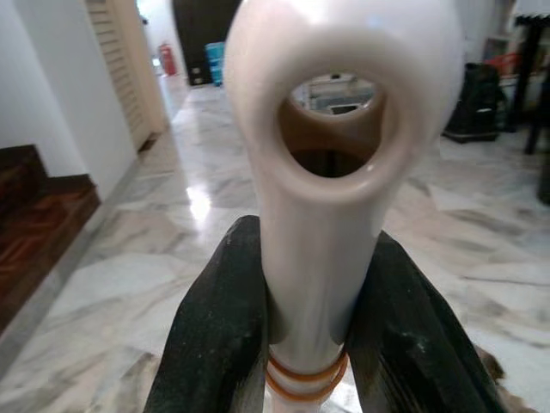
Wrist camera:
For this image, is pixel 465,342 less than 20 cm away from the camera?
Yes

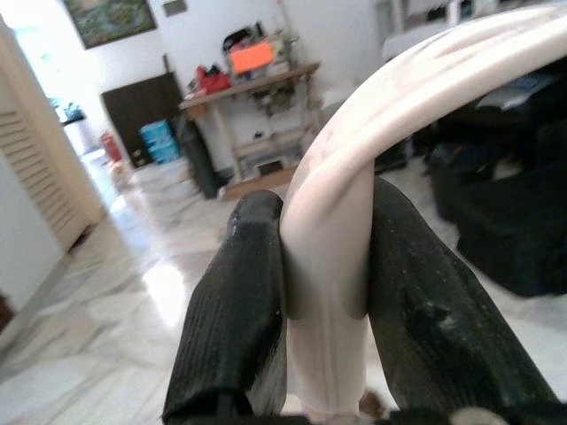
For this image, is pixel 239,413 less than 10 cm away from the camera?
Yes

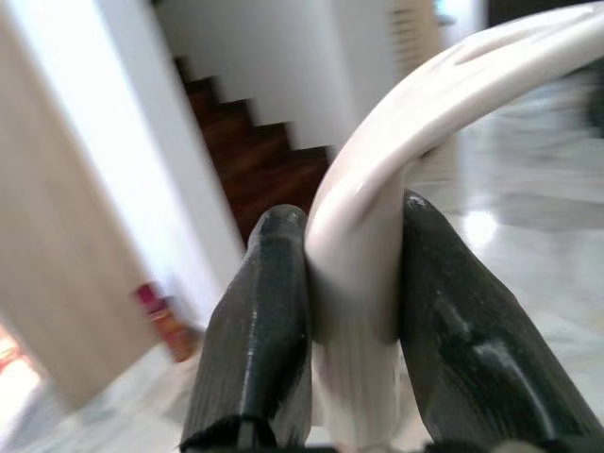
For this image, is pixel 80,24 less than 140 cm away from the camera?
Yes

